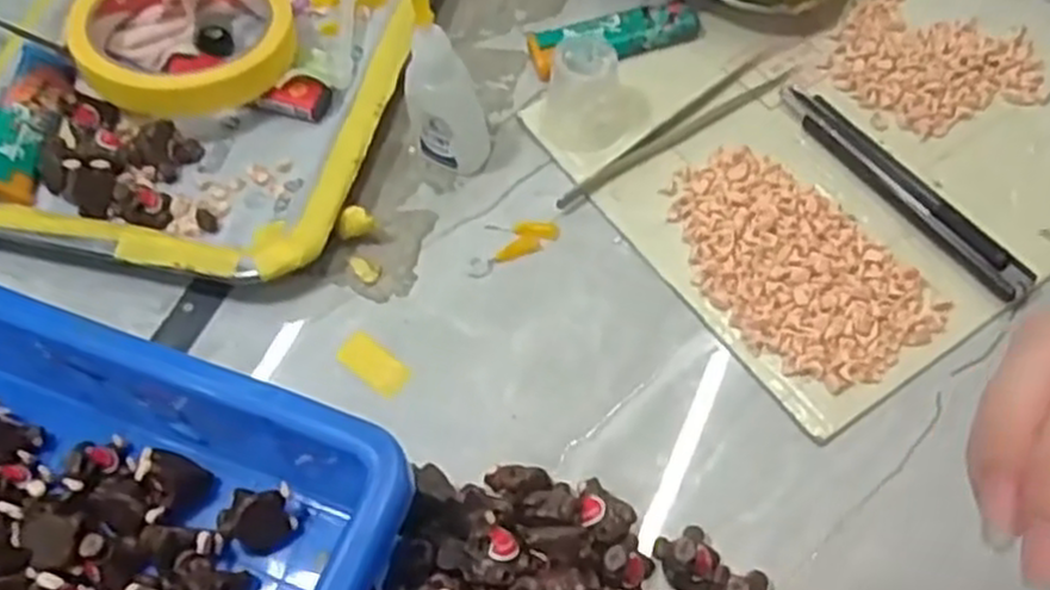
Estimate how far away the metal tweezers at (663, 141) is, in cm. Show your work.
Edge pixels: (557, 209), (786, 72)
True span across the view ≈ 11.9 cm
Span in the image = √((786 - 557)² + (209 - 72)²) = 267 px
Focal length ≈ 850 px
Depth = focal length · true span / span in the image = 850 · 11.9 / 267 = 37.9 cm
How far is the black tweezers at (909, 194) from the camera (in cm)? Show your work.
Edge pixels: (785, 89), (1029, 295)
True span across the view ≈ 13.4 cm
Span in the image = √((1029 - 785)² + (295 - 89)²) = 319 px
Depth = focal length · true span / span in the image = 850 · 13.4 / 319 = 35.7 cm
